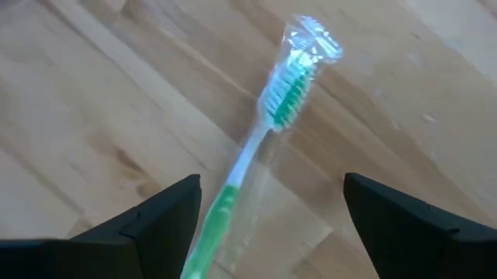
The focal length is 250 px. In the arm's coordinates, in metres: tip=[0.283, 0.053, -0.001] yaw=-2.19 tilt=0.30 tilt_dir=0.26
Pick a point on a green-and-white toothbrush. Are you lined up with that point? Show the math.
Green-and-white toothbrush: at (280, 103)
Where the gripper would land: (280, 175)
Offset right in the image: about 0.000 m
Offset up in the image: about 0.033 m
Image right, in the arm's axes = (cos(yaw), sin(yaw)) = (cos(-2.19), sin(-2.19)) = (-0.580, -0.814)
Image up, in the arm's axes = (-sin(yaw), cos(yaw)) = (0.814, -0.580)
Move = offset right * image right + offset up * image up = 0.000 * (-0.580, -0.814) + 0.033 * (0.814, -0.580) = (0.027, -0.019) m
Goal = tip + move = (0.283, 0.053) + (0.027, -0.019) = (0.310, 0.034) m
Distance to move = sqrt(0.027^2 + (-0.019)^2) = 0.033 m
Lined up (within 0.02 m)? 0.033 >= 0.02, so no
